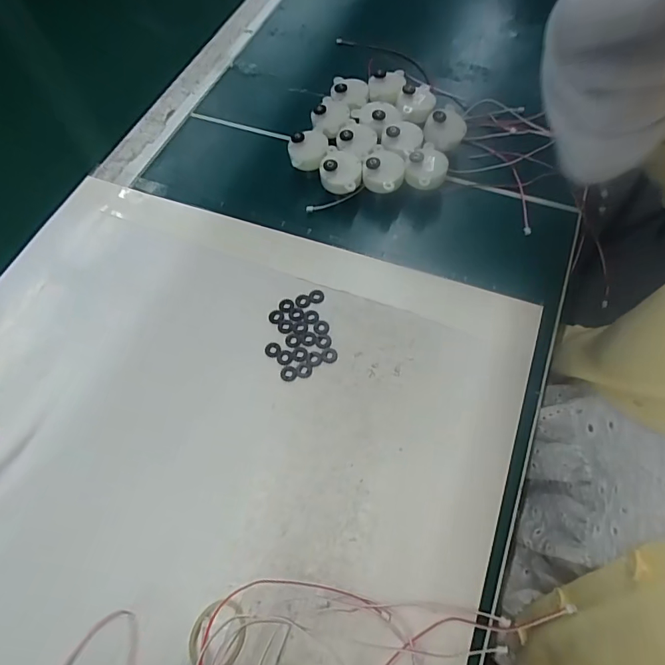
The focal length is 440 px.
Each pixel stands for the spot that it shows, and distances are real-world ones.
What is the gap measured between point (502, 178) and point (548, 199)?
3.9cm

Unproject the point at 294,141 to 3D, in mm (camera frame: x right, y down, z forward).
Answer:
(-30, -150, 349)

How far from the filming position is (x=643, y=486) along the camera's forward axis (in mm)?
205

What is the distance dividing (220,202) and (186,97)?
0.14 m

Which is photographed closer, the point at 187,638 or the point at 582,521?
the point at 187,638

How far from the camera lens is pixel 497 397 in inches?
10.67

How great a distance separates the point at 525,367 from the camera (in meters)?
0.28

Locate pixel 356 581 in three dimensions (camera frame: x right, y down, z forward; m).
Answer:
(0.012, 0.131, 0.234)

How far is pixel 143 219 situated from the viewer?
0.36 m

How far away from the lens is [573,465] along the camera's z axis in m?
0.27

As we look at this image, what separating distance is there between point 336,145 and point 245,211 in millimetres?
90

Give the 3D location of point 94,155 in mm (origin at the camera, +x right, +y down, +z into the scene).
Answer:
(-482, -358, 901)

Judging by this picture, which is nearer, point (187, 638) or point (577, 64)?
point (577, 64)

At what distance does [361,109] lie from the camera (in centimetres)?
36.6

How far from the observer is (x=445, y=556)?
0.24 m

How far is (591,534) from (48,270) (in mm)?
400

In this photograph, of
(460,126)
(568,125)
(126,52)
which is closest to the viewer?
(568,125)

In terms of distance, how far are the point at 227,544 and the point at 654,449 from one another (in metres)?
0.22

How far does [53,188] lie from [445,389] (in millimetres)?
919

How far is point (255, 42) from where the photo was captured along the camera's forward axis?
454mm

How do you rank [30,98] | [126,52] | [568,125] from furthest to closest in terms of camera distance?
[126,52] > [30,98] > [568,125]

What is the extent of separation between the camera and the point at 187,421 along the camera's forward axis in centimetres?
27.9

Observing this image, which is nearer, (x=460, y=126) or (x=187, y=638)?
(x=187, y=638)
